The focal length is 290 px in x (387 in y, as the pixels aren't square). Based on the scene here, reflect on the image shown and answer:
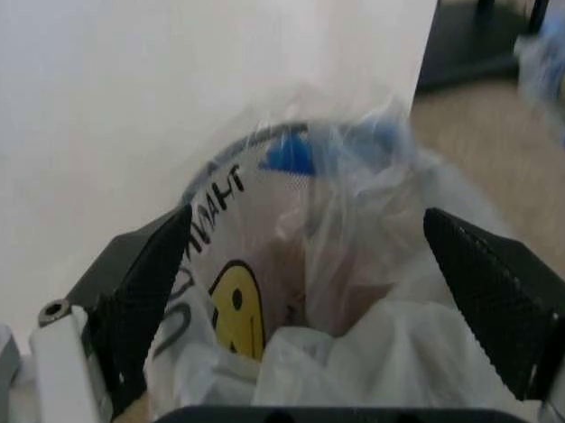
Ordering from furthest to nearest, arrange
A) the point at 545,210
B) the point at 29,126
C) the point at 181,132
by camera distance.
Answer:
the point at 545,210 > the point at 181,132 > the point at 29,126

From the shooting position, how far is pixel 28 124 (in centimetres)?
20.8

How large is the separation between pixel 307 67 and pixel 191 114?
6.18 inches

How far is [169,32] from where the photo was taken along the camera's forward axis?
0.24m

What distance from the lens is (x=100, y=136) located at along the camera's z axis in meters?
0.24

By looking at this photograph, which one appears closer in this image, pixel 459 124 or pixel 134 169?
pixel 134 169

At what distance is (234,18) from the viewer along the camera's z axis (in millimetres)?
277

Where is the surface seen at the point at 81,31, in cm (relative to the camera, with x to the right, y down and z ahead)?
(-14.3, -9.6, 20.6)

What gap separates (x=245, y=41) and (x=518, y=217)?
622 millimetres

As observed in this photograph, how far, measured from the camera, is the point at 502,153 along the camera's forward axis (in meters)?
0.73

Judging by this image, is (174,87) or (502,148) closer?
(174,87)

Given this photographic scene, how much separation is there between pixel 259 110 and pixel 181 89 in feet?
0.33

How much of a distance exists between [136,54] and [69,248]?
14.6 centimetres

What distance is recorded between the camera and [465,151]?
0.73m

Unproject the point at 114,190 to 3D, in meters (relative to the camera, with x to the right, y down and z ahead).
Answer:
(-0.157, -0.014, 0.270)

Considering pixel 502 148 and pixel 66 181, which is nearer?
pixel 66 181

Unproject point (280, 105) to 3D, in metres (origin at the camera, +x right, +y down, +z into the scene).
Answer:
(-0.003, -0.099, 0.364)

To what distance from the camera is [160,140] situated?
0.917ft

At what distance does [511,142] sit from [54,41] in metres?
0.94

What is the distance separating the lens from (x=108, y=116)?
241 millimetres

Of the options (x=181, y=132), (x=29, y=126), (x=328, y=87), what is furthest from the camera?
(x=328, y=87)

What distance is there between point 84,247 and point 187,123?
0.431ft

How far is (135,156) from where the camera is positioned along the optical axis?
0.27 metres
